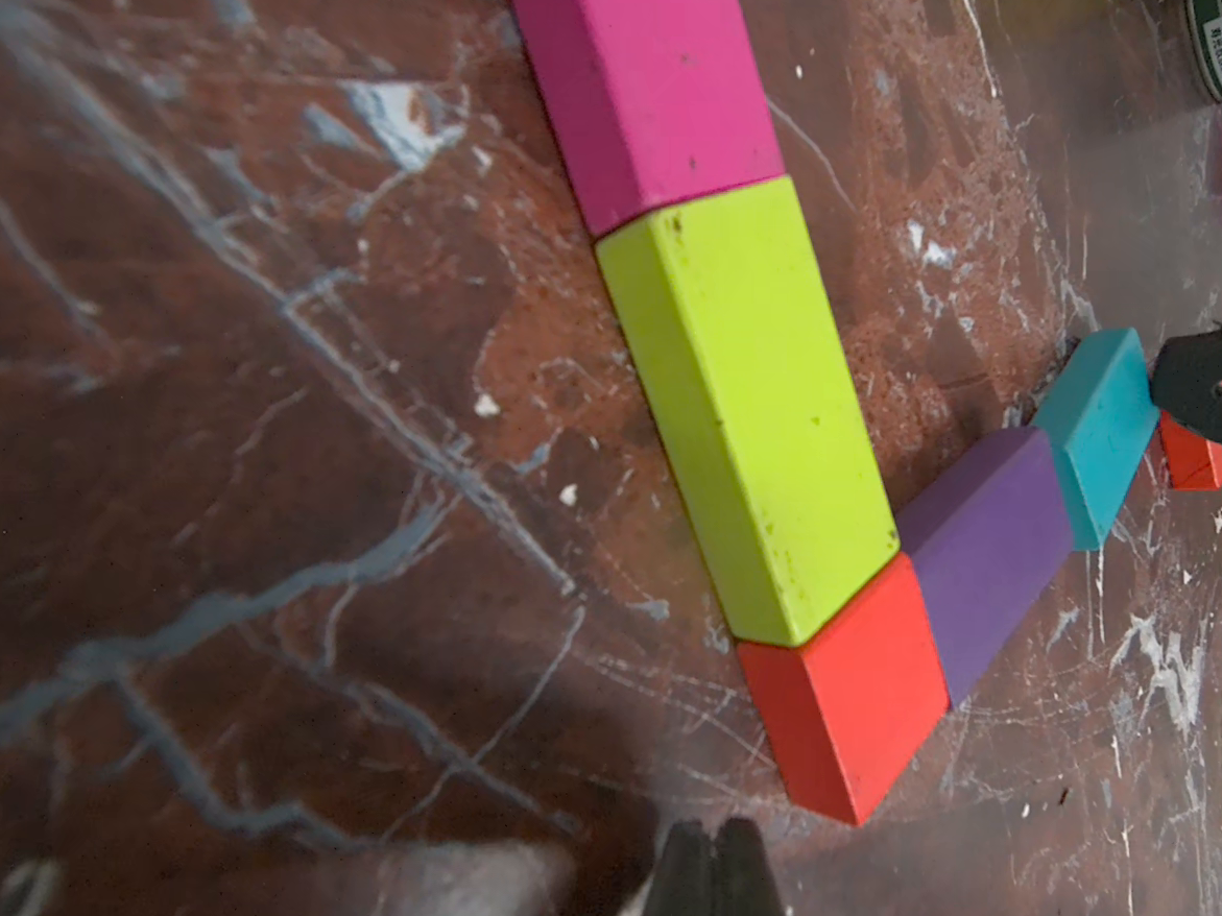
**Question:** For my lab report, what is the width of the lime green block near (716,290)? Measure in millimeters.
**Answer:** Approx. 31 mm

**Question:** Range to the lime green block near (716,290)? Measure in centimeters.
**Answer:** Approx. 9.4 cm

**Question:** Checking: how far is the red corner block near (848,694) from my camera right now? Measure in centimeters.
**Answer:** Approx. 10.7 cm

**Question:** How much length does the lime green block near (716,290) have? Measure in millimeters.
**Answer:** Approx. 59 mm

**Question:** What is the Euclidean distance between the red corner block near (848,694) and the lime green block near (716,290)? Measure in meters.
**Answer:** Approx. 0.060 m

